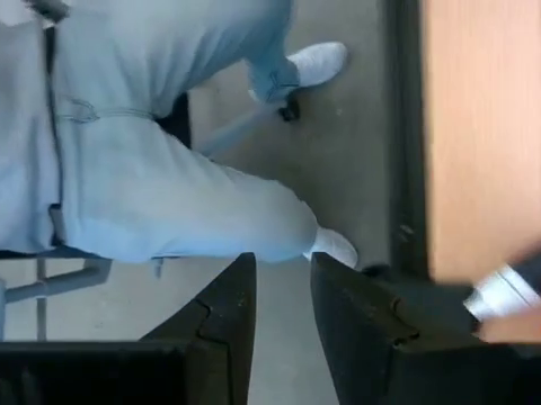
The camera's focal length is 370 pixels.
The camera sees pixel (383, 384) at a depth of 6.2 centimeters.
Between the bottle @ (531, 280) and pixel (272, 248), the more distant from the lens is pixel (272, 248).
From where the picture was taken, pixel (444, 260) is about 17.6 centimeters away.
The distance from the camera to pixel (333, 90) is 92.7 centimeters.
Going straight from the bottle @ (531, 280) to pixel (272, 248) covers 42.4 centimeters.
